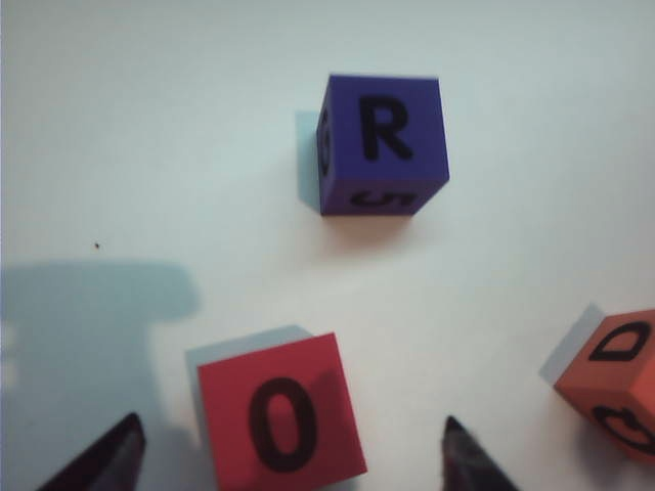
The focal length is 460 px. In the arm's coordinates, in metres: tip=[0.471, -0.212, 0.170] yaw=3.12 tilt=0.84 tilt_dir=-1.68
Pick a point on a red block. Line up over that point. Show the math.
Red block: pixel (278, 409)
Spot straight below the gripper: (286, 421)
Error right in the picture ≈ -0.003 m
Error up in the picture ≈ 0.004 m
Picture right, in the arm's axes = (cos(yaw), sin(yaw)) = (cos(3.12), sin(3.12)) = (-1.000, 0.022)
Picture up, in the arm's axes = (-sin(yaw), cos(yaw)) = (-0.022, -1.000)
Move = error right * picture right + error up * picture up = -0.003 * (-1.000, 0.022) + 0.004 * (-0.022, -1.000) = (0.003, -0.004) m
Target = tip + move = (0.471, -0.212) + (0.003, -0.004) = (0.474, -0.216) m
Length of the move = sqrt(0.003^2 + (-0.004)^2) = 0.005 m
Lined up before the move (within 0.02 m)? 0.005 < 0.02, so yes
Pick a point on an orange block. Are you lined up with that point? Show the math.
Orange block: pixel (608, 383)
Spot straight below the gripper: (286, 421)
Error right in the picture ≈ 0.137 m
Error up in the picture ≈ 0.019 m
Picture right, in the arm's axes = (cos(yaw), sin(yaw)) = (cos(3.12), sin(3.12)) = (-1.000, 0.022)
Picture up, in the arm's axes = (-sin(yaw), cos(yaw)) = (-0.022, -1.000)
Move = error right * picture right + error up * picture up = 0.137 * (-1.000, 0.022) + 0.019 * (-0.022, -1.000) = (-0.137, -0.016) m
Target = tip + move = (0.471, -0.212) + (-0.137, -0.016) = (0.334, -0.228) m
Length of the move = sqrt((-0.137)^2 + (-0.016)^2) = 0.138 m
Lined up (within 0.02 m)? 0.138 >= 0.02, so no
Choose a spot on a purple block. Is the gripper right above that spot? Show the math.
Purple block: pixel (381, 137)
Spot straight below the gripper: (286, 421)
Error right in the picture ≈ 0.034 m
Error up in the picture ≈ 0.115 m
Picture right, in the arm's axes = (cos(yaw), sin(yaw)) = (cos(3.12), sin(3.12)) = (-1.000, 0.022)
Picture up, in the arm's axes = (-sin(yaw), cos(yaw)) = (-0.022, -1.000)
Move = error right * picture right + error up * picture up = 0.034 * (-1.000, 0.022) + 0.115 * (-0.022, -1.000) = (-0.037, -0.114) m
Target = tip + move = (0.471, -0.212) + (-0.037, -0.114) = (0.434, -0.326) m
Length of the move = sqrt((-0.037)^2 + (-0.114)^2) = 0.120 m
Lined up (within 0.02 m)? 0.120 >= 0.02, so no
